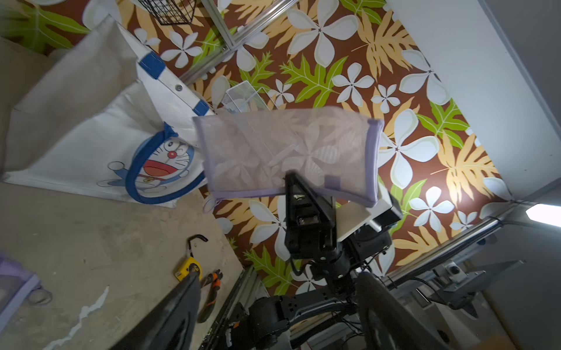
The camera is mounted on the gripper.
Operator: camera to the canvas bag located at [102, 137] distance pls
(in centimetres)
Robot: About 30.3 cm
Operator: How far apart sideways are the gripper tips and the canvas bag located at [102, 137], and in what direction? (in centimetres)
Robot: Left by 27.3 cm
